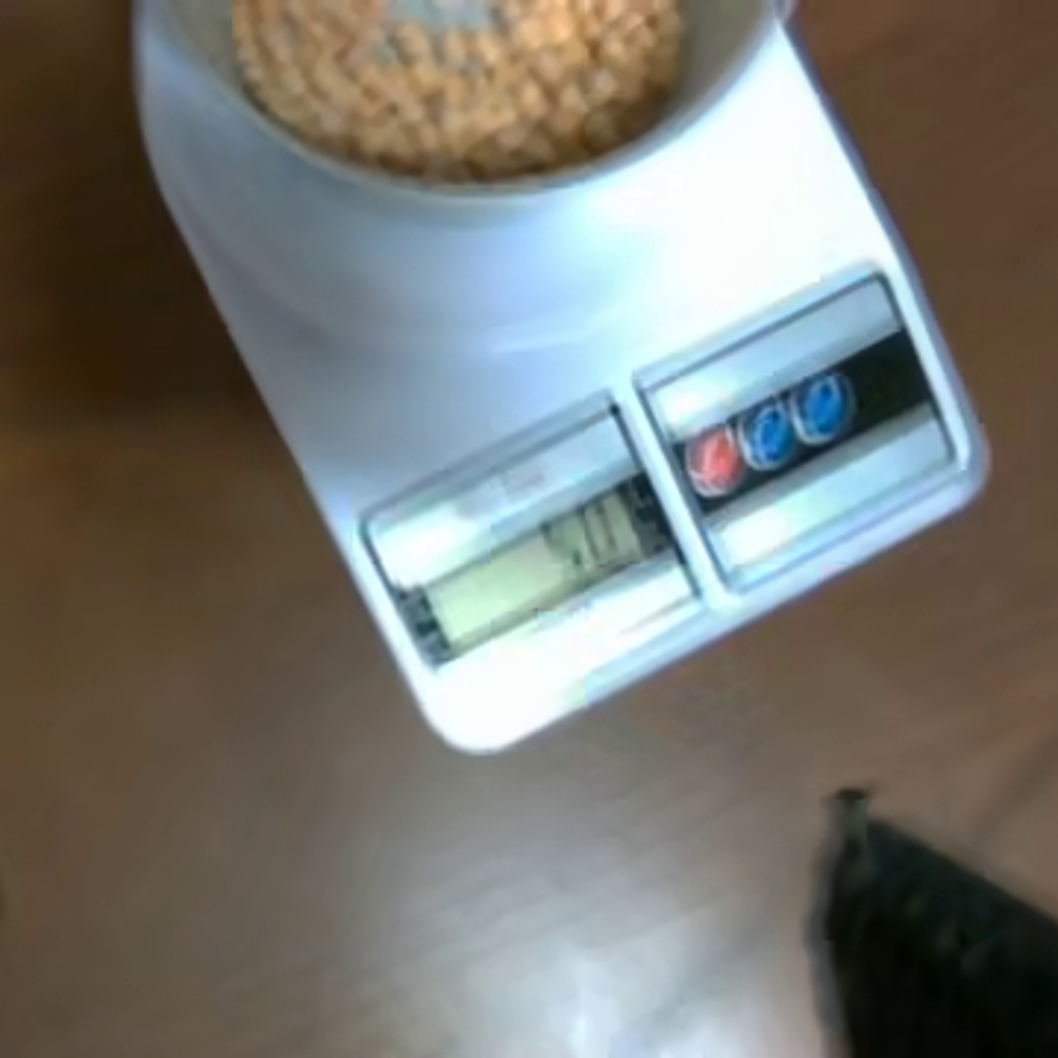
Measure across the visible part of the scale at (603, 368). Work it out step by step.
Actual span ≈ 15.2 cm
Opposite edges: (268, 402), (833, 120)
Span in pixels = √((833 − 268)² + (402 − 120)²) = 631 px
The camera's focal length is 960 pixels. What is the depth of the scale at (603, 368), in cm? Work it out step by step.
Depth = focal length × actual span / span in pixels = 960 × 15.2 / 631 = 23.1 cm
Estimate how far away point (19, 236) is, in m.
0.24
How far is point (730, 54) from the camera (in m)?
0.18
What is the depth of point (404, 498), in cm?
22.1
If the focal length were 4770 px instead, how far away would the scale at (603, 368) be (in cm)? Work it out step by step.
Depth = focal length × actual span / span in pixels = 4770 × 15.2 / 631 = 114.9 cm
